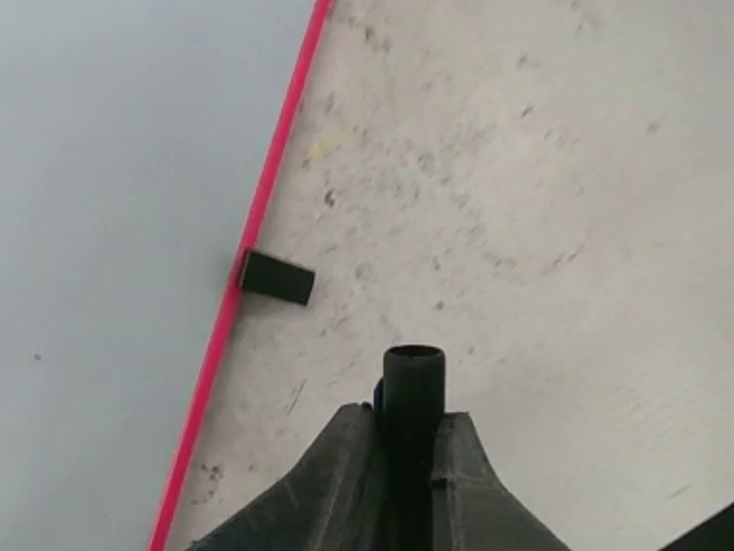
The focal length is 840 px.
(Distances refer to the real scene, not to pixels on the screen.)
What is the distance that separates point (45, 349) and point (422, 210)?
5.79 inches

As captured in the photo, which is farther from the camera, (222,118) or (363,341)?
(363,341)

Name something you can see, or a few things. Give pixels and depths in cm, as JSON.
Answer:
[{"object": "short black cap", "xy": [411, 390], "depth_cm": 13.8}]

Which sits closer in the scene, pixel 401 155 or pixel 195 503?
pixel 195 503

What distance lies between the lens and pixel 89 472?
23.0 cm

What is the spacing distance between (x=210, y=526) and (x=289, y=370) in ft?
0.194

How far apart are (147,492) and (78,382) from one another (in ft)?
0.134

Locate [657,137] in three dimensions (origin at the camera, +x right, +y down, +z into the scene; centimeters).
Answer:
(12.0, -5.7, 33.9)

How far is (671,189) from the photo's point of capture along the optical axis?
336 mm

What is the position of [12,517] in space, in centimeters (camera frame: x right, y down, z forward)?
(-8.9, 6.1, 21.3)

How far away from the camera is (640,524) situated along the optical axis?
31.1 cm

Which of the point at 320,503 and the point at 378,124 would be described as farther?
the point at 378,124

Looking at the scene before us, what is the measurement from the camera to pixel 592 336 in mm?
319

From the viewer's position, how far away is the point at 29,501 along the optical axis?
21.7cm

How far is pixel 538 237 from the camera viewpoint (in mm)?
322

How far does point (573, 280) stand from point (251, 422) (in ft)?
0.439

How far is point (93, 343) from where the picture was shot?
9.09 inches

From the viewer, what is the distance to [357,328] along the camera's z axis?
0.994ft
